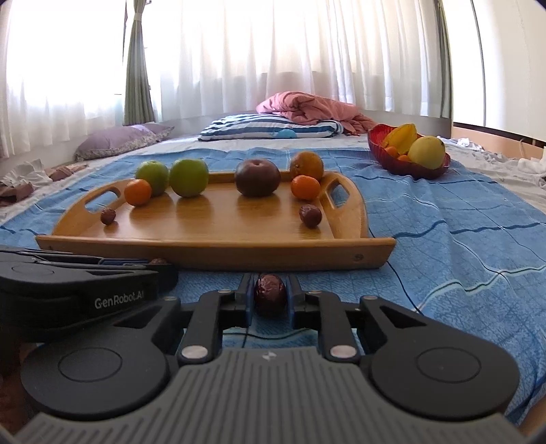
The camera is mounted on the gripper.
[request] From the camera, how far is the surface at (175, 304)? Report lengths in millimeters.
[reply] 82
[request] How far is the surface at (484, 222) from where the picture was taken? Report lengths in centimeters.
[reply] 25.2
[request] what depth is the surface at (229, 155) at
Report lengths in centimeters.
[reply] 67.1
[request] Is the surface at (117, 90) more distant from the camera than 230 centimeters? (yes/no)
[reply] No.
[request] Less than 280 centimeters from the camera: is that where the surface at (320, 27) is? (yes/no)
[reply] Yes.
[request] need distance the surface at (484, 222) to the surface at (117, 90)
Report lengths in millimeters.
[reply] 2055
